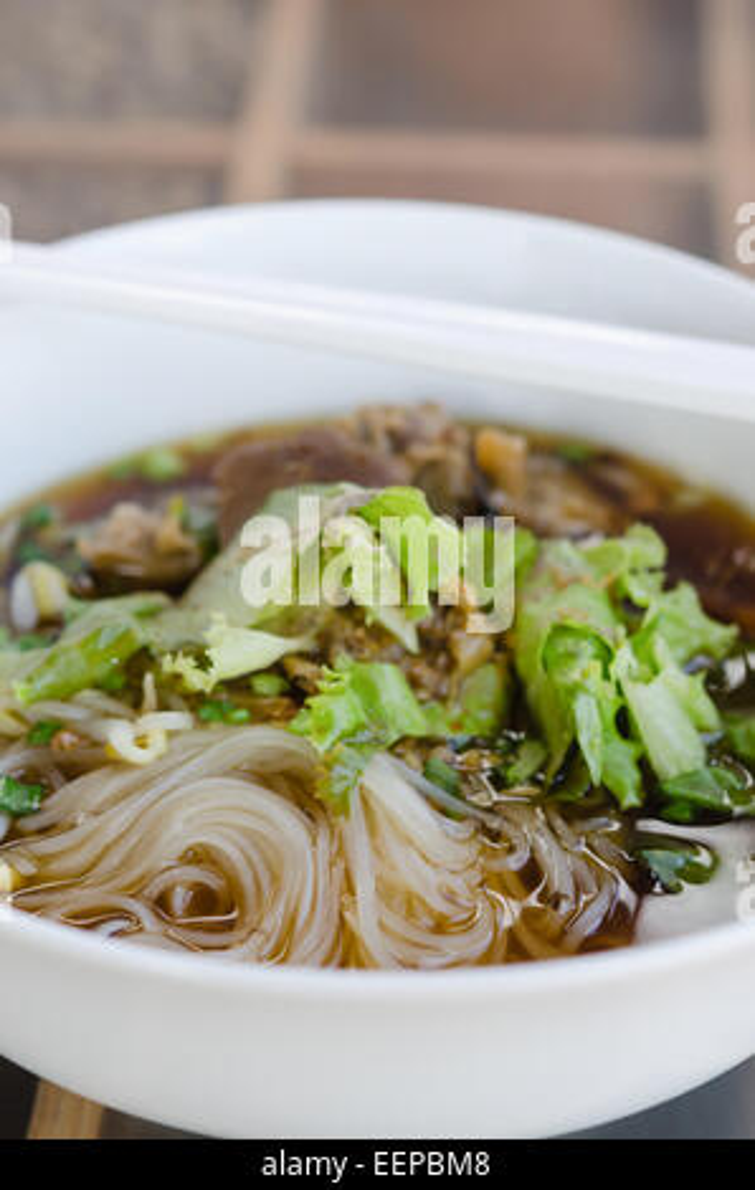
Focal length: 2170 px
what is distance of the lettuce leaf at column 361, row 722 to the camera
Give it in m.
0.420 m

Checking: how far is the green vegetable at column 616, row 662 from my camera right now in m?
0.423 m

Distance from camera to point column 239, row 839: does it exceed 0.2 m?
yep

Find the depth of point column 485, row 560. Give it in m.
0.451 m

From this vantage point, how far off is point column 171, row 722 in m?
0.432 m

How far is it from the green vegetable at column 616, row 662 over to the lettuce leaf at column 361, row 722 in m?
0.051 m

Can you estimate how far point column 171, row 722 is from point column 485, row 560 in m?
0.074 m

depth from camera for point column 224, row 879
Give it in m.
0.413 m

